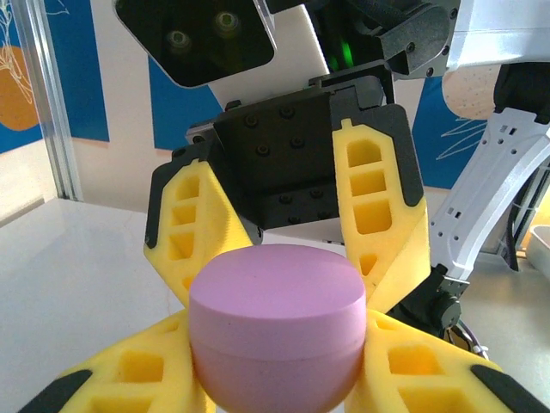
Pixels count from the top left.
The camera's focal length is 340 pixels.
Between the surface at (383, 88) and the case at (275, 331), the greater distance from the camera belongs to the surface at (383, 88).
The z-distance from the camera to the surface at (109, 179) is 82.3 centimetres.
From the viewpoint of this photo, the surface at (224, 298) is 6.5 centimetres away.
